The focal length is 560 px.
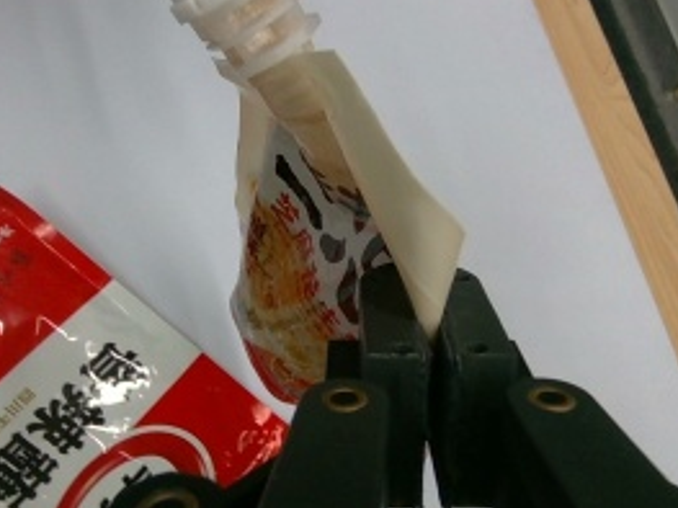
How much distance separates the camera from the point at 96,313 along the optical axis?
278 mm

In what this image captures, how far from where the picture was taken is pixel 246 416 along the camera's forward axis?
0.290 m

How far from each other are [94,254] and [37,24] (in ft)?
0.455

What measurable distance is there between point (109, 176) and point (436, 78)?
0.228m

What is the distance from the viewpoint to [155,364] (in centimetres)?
28.5

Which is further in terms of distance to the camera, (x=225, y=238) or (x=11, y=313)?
(x=225, y=238)

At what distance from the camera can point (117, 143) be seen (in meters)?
0.317

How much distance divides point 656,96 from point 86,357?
151.2cm

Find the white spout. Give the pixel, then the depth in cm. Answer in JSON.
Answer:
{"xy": [233, 9], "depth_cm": 8.3}

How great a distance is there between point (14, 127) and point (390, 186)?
11.28 inches

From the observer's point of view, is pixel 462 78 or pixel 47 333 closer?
pixel 47 333

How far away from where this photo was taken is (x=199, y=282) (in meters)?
0.306

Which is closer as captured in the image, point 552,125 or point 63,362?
point 63,362

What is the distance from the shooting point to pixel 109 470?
0.264 meters

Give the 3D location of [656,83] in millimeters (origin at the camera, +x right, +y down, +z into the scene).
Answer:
(807, -433, 1394)

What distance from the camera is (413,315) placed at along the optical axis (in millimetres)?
88

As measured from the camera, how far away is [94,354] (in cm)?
27.2

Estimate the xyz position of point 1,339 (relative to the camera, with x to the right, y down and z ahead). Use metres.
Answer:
(-0.150, 0.038, 0.255)
